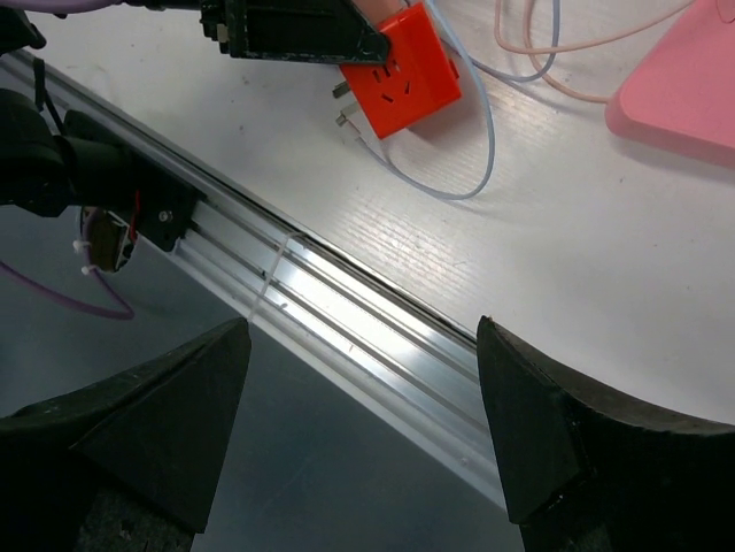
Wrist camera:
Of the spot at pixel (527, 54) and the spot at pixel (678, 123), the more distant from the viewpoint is the spot at pixel (527, 54).
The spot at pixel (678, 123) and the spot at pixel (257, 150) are 310 mm apart.
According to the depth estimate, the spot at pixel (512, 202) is 310 mm from the camera.
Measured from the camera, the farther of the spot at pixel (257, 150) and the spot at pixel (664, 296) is the spot at pixel (257, 150).
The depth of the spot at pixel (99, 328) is 501 mm.
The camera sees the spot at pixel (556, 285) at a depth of 303 mm.
